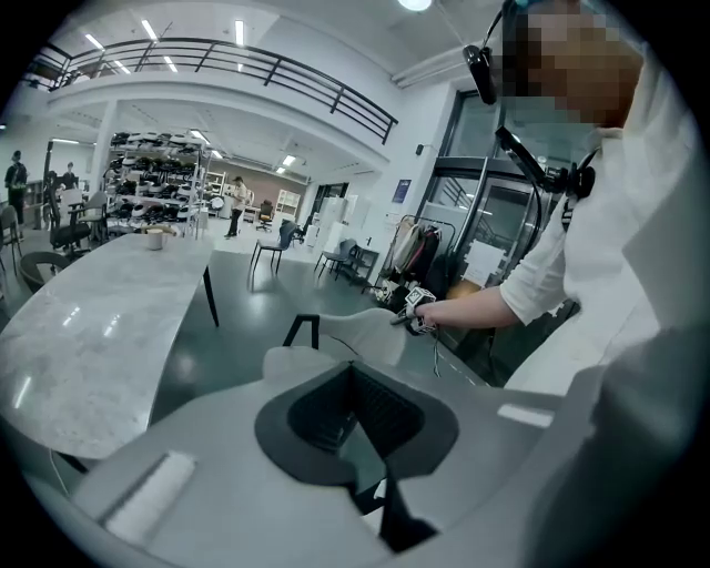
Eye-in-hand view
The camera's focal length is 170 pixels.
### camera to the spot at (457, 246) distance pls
I'd estimate 81.3 inches.

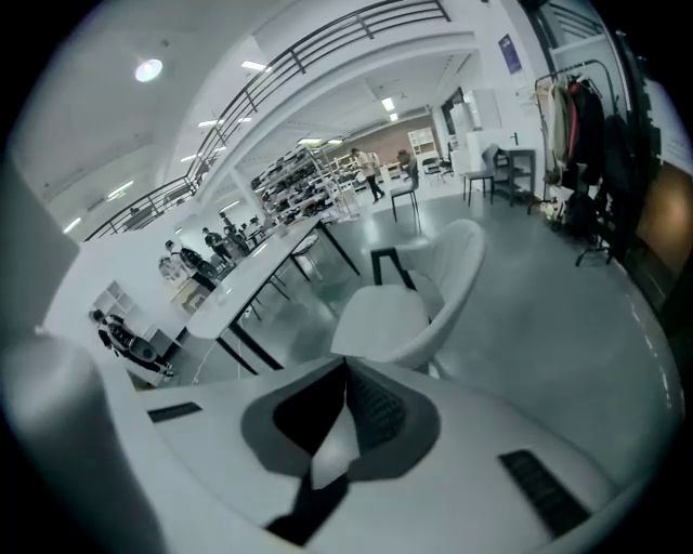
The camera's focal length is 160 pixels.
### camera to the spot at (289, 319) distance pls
I'd estimate 60.8 inches.

